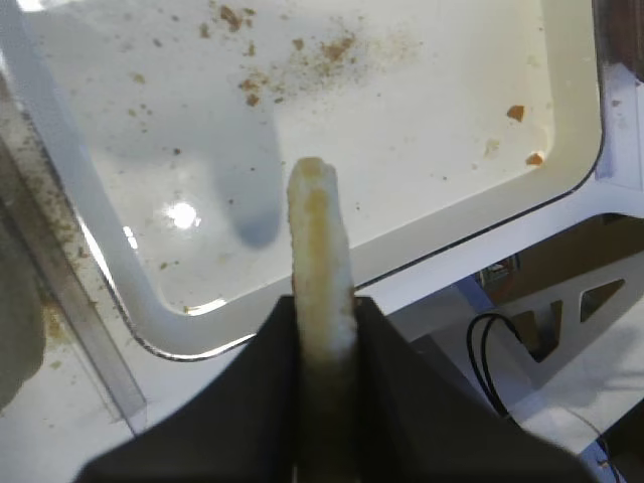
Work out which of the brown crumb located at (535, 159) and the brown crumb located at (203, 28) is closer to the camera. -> brown crumb located at (203, 28)
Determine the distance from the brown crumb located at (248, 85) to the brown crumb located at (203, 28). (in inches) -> 1
